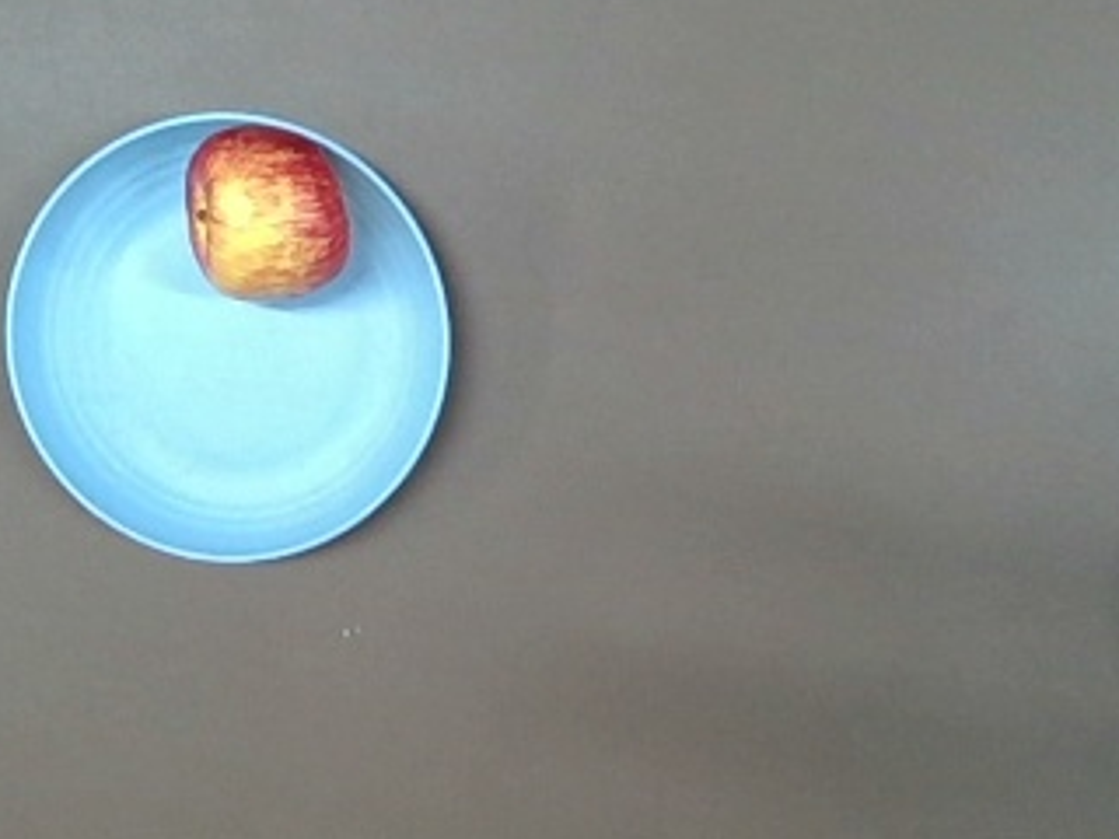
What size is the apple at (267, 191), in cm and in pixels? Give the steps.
True size ≈ 7.0 cm
Edges: (267, 127), (267, 298)
Size in the image = 298 - 127 = 171 px
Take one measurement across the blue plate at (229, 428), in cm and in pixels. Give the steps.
True size ≈ 19.8 cm
Edges: (8, 337), (449, 337)
Size in the image = 449 - 8 = 441 px
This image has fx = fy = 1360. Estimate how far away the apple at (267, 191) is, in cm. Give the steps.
Distance from the camera = focal length * true size / size in the image = 1360 * 7.0 / 171 = 55.7 cm
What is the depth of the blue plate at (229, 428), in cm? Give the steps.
Distance from the camera = focal length * true size / size in the image = 1360 * 19.8 / 441 = 61.1 cm
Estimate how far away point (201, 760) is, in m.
0.658
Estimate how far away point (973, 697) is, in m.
0.641
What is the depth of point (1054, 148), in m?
0.604
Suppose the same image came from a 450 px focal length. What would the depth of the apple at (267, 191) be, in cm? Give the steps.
Distance from the camera = focal length * true size / size in the image = 450 * 7.0 / 171 = 18.4 cm
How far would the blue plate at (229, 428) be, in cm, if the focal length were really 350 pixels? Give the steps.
Distance from the camera = focal length * true size / size in the image = 350 * 19.8 / 441 = 15.7 cm
